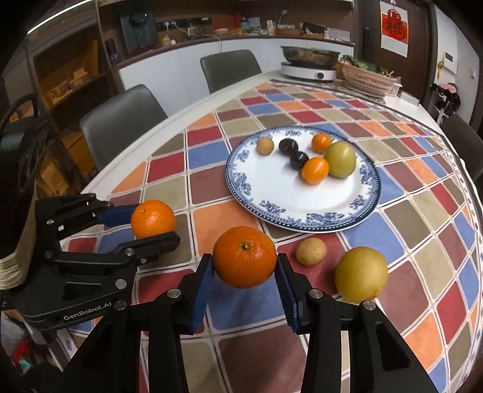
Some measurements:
The span of the small tan fruit near (x=311, y=251) from edge to edge is 2.8 centimetres.
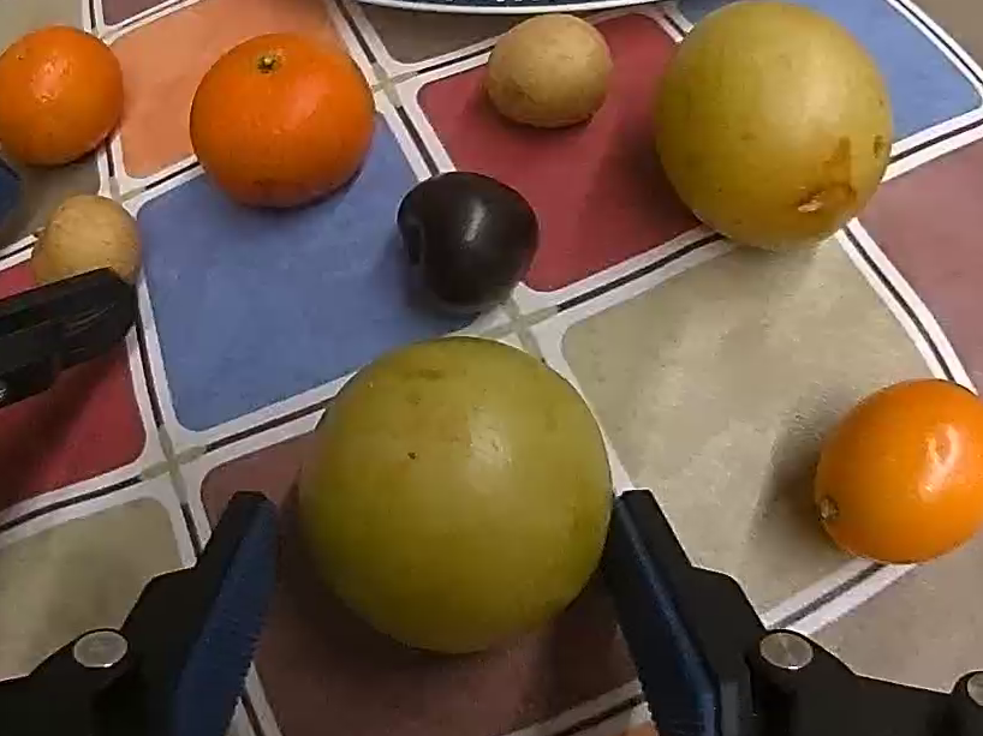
The span of the green fruit near (x=456, y=494) from edge to edge is 4.3 centimetres.
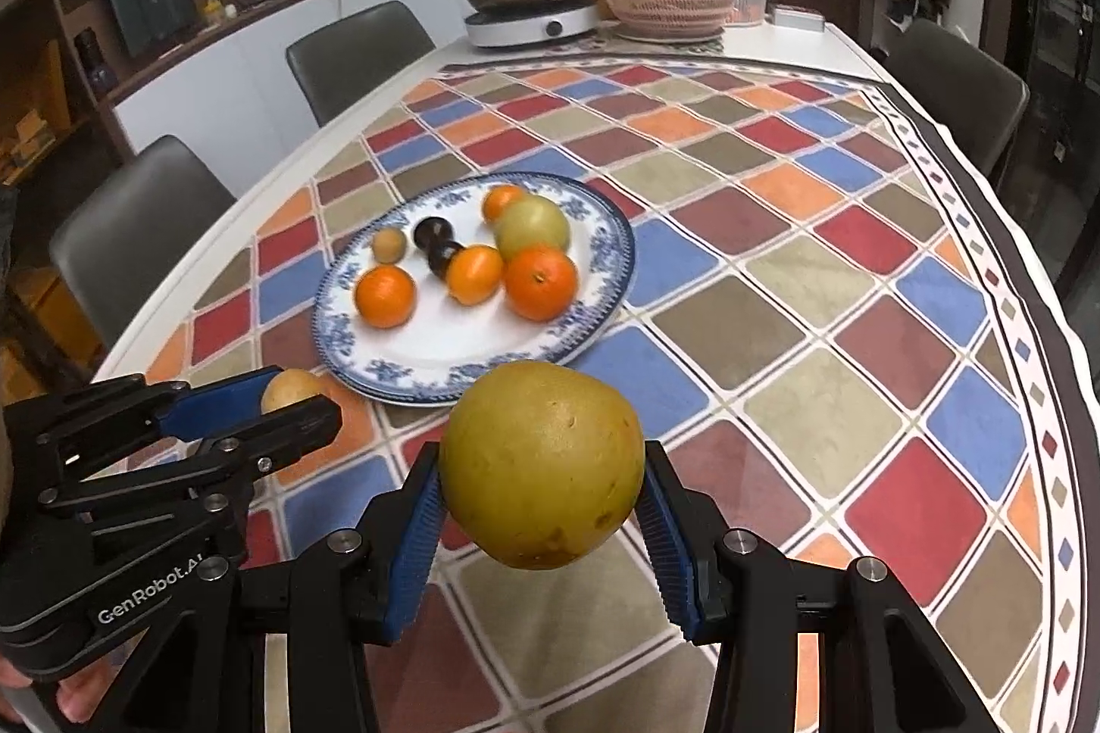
The span of the large yellow-green pear near (x=542, y=465) from edge to edge is 4.7 centimetres.
